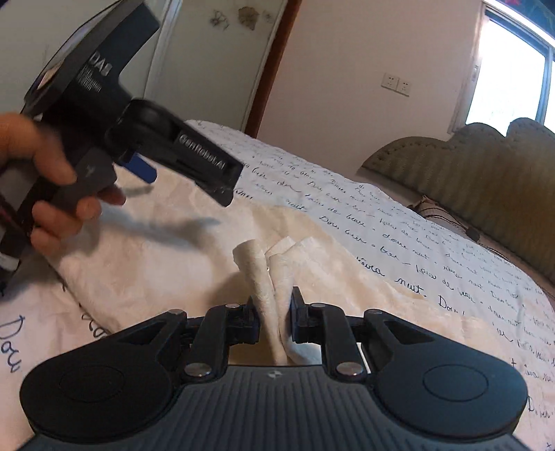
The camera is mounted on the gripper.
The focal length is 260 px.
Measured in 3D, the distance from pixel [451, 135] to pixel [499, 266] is 991 mm.
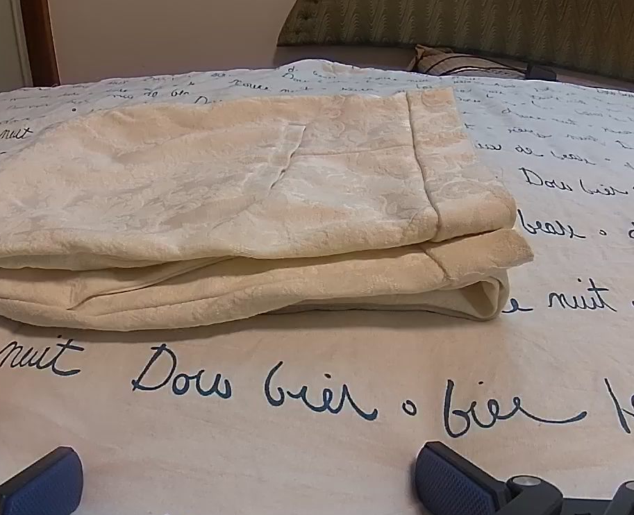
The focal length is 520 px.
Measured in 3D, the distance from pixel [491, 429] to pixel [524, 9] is 1527 mm.
